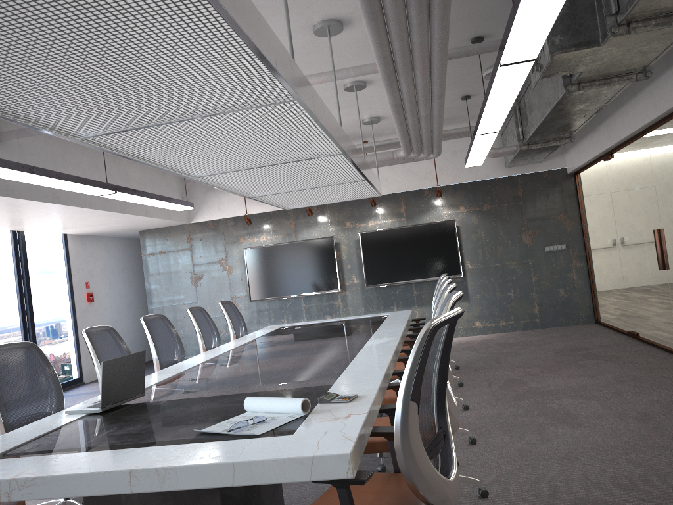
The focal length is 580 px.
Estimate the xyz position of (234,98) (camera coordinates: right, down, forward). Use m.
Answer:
(-0.53, -0.80, 3.02)

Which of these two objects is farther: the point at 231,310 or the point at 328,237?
the point at 328,237

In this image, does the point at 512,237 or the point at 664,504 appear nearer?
the point at 664,504

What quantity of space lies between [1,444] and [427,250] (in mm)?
7634

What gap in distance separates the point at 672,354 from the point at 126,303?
9.38m

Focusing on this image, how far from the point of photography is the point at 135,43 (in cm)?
221

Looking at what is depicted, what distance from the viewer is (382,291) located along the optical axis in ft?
32.5

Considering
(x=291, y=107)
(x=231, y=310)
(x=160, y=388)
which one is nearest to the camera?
(x=291, y=107)

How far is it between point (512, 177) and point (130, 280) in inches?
300

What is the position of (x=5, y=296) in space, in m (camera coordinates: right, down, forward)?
(-4.81, 0.64, 8.47)

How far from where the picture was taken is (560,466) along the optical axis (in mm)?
3562

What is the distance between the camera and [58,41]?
2121 mm

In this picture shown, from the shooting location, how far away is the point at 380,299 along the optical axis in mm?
9901

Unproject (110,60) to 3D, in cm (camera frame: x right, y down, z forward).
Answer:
(-91, -77, 235)

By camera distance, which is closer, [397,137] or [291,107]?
[291,107]

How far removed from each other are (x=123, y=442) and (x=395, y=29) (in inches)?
110

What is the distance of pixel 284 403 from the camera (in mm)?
2613

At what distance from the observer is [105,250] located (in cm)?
1104

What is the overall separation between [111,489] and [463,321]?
26.6 feet

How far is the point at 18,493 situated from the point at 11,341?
7262 mm

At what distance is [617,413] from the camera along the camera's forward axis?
14.7 ft

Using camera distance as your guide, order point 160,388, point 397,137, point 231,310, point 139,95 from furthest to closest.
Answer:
point 397,137 > point 231,310 > point 160,388 > point 139,95

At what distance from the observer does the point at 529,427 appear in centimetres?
442
